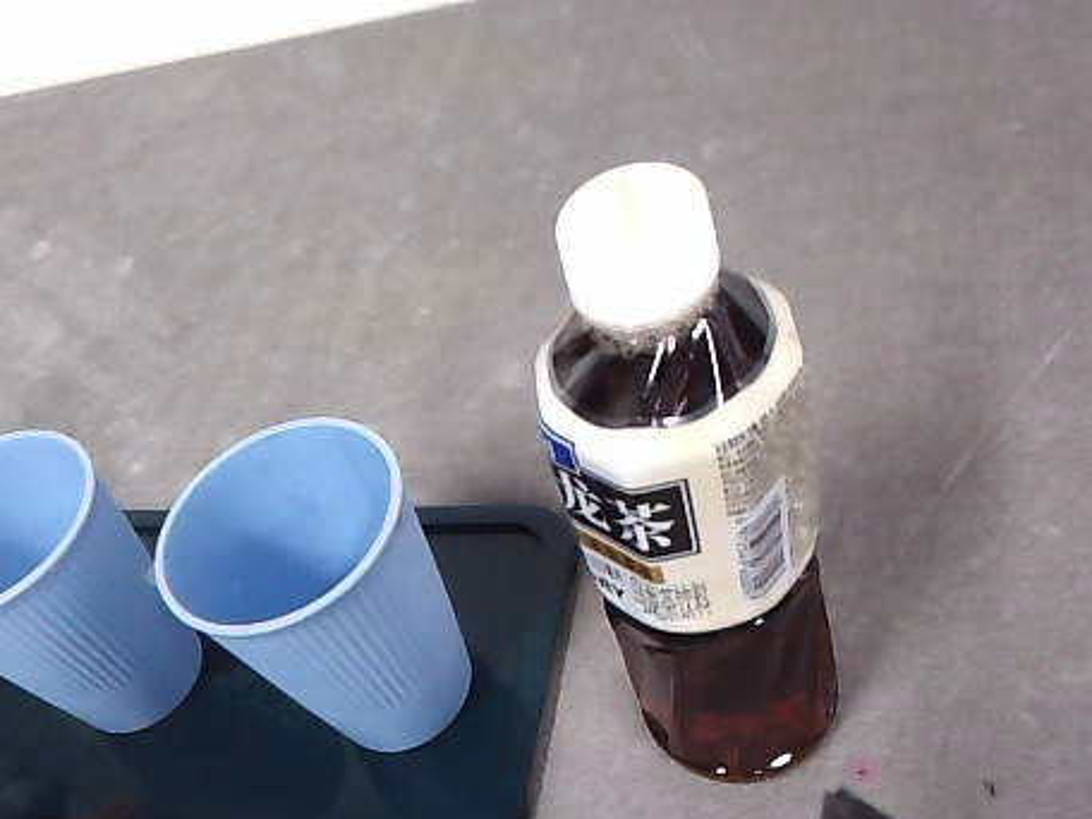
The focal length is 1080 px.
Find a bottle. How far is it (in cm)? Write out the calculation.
Position in the image: (669, 396)
Endpoints: (559, 486), (809, 459)
Size in pixels = sqrt((809 - 559)^2 + (486 - 459)^2) = 251 px
Physical size ≈ 5.7 cm
Distance from the camera = focal length * physical size / size in pixels = 1080 * 5.7 / 251 = 24.5 cm
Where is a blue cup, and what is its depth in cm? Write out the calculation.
Position in the image: (10, 556)
Endpoints: (1, 673), (105, 487)
Size in pixels = sqrt((105 - 1)^2 + (673 - 487)^2) = 213 px
Physical size ≈ 7.5 cm
Distance from the camera = focal length * physical size / size in pixels = 1080 * 7.5 / 213 = 38.0 cm
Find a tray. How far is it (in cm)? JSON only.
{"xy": [245, 784], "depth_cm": 40.7}
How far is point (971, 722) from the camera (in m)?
0.345
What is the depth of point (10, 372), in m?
0.613
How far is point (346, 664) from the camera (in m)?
0.334
